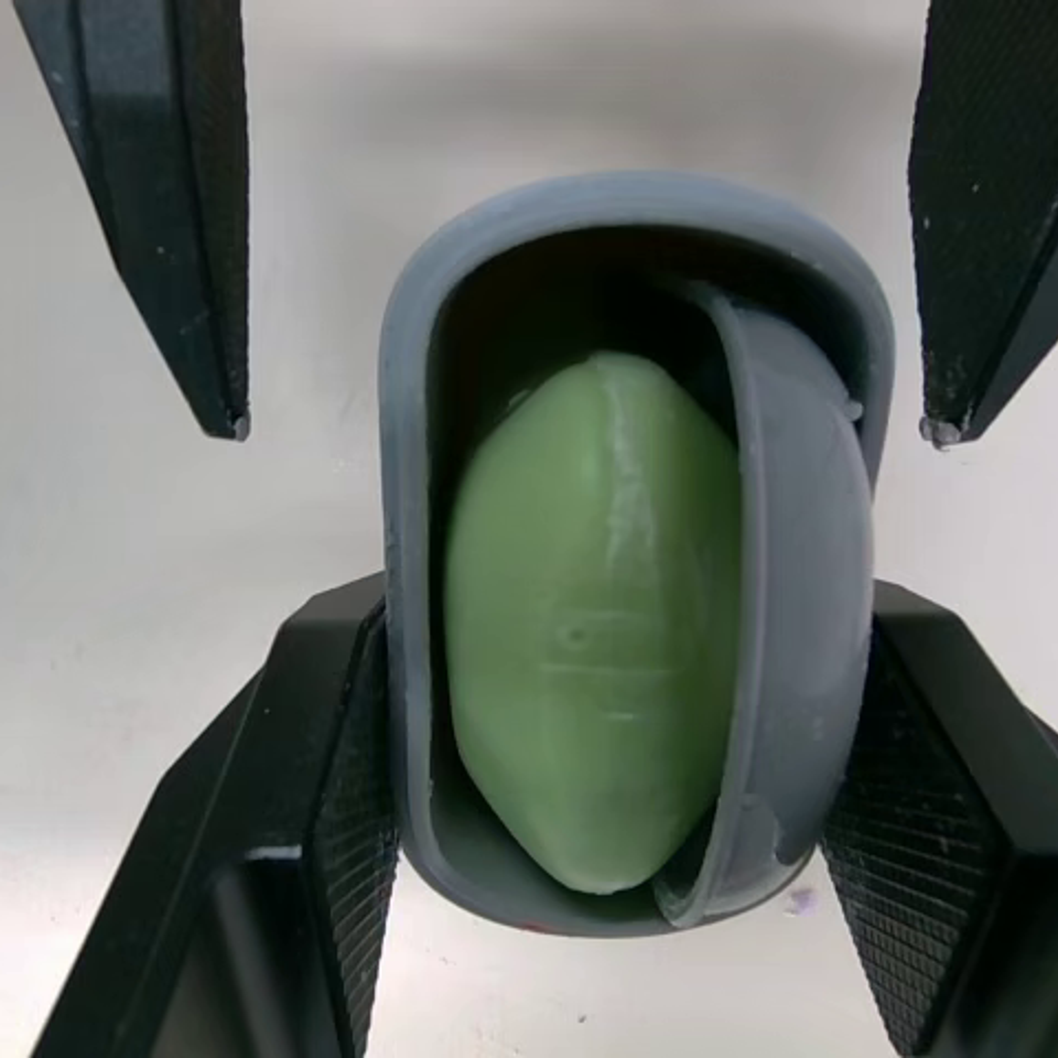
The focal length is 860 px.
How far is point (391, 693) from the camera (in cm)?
7.3
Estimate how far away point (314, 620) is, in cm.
7.4
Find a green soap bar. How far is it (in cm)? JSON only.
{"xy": [594, 519], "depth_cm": 6.0}
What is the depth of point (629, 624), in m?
0.061
